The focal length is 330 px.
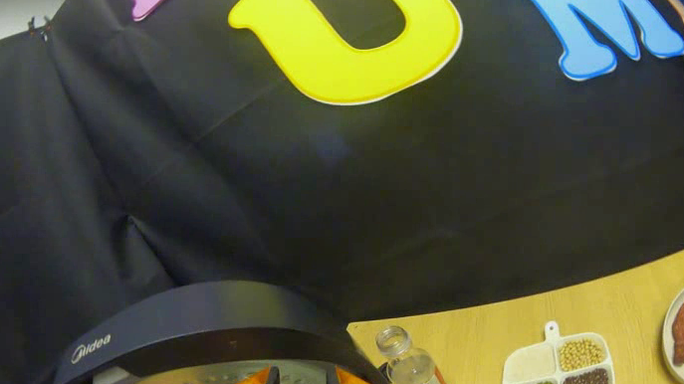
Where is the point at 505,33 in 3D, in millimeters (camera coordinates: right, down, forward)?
(246, -274, 373)

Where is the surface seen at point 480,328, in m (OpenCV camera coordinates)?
(0.248, 0.254, 0.471)

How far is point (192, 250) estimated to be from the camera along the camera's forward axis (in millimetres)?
642

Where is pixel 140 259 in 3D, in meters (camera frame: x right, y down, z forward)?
(-0.491, 0.174, 0.659)

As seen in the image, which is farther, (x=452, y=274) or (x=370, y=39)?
(x=452, y=274)

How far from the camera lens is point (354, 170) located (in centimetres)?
50.4

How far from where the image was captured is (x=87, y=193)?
1.946 ft

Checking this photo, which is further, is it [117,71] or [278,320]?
[117,71]

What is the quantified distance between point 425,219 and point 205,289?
424 mm

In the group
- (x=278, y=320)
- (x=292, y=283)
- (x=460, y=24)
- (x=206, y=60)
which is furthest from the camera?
(x=292, y=283)

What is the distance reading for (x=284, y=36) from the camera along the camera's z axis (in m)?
0.447

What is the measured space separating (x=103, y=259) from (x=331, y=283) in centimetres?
53.6

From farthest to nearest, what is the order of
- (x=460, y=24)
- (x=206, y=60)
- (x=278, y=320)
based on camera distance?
(x=206, y=60) > (x=460, y=24) > (x=278, y=320)

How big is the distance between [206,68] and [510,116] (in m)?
0.504

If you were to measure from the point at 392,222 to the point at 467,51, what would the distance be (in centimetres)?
33.2

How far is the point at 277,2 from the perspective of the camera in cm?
42.7

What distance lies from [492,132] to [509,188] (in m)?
0.101

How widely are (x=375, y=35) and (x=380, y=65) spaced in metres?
0.056

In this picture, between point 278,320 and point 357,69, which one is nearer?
point 278,320

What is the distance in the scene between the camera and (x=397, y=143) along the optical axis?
47.4 cm

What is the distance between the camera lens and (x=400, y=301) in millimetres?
582

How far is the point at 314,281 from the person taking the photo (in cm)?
59.7

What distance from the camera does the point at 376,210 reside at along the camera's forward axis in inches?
20.51
